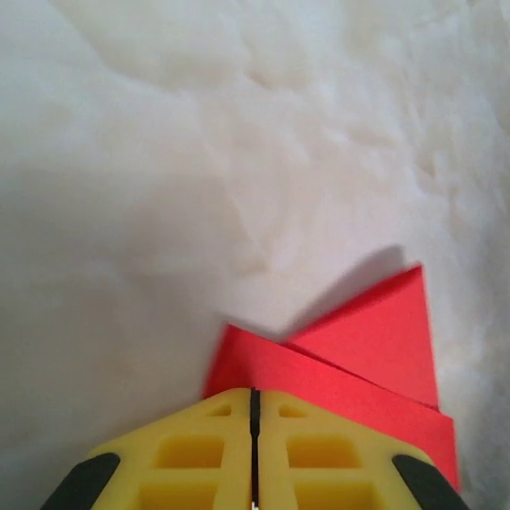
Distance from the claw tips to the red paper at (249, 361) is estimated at 0.01 metres.
